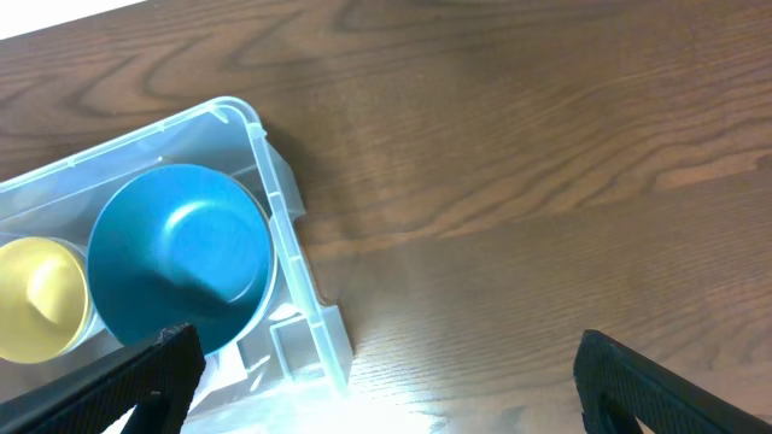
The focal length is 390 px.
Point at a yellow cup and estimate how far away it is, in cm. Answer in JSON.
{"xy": [50, 318], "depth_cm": 39.1}
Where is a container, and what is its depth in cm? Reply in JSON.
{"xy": [296, 347], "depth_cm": 41.2}
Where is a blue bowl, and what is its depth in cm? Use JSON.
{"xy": [181, 261], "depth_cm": 39.5}
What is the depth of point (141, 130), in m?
0.306
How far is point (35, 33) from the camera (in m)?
0.474
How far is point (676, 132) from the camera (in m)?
0.395
